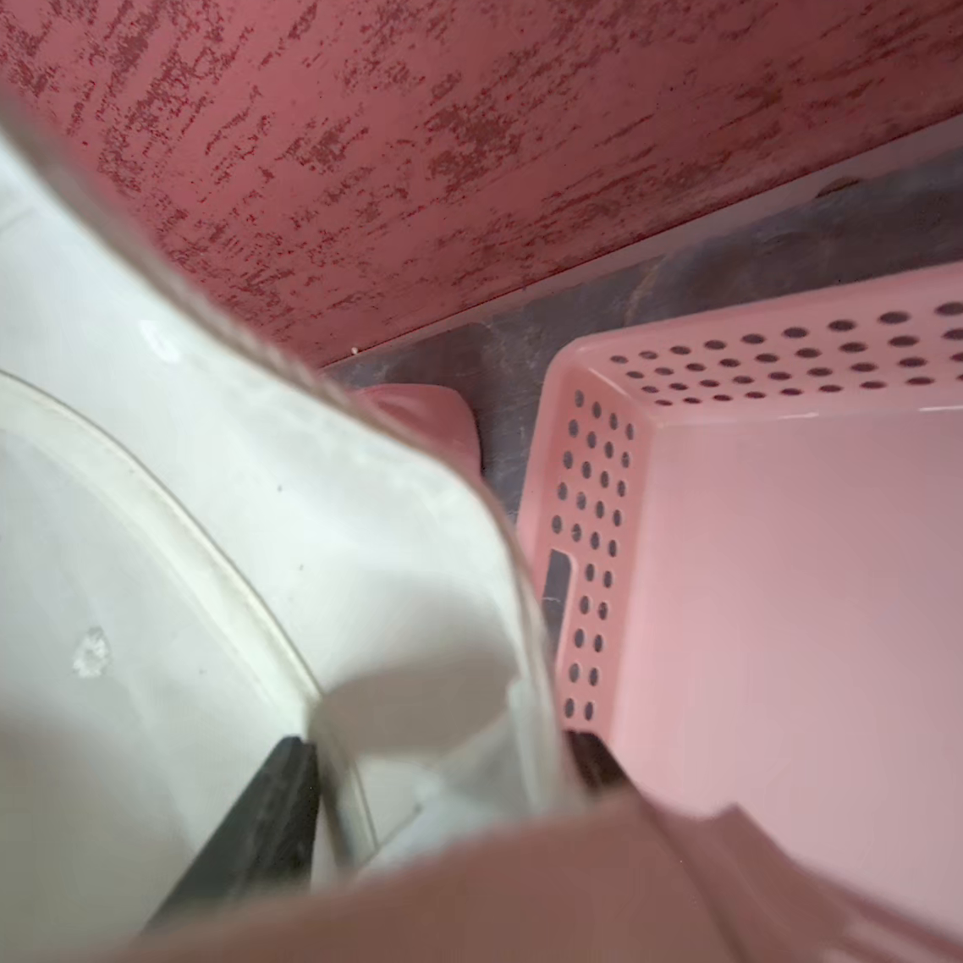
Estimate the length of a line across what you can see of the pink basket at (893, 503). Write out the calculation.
Actual size ≈ 19.9 cm
Edges: (885, 278), (885, 898)
Size in the image = 898 - 278 = 620 px
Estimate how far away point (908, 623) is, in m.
0.215
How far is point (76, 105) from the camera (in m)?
0.378
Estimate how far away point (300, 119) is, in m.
0.356
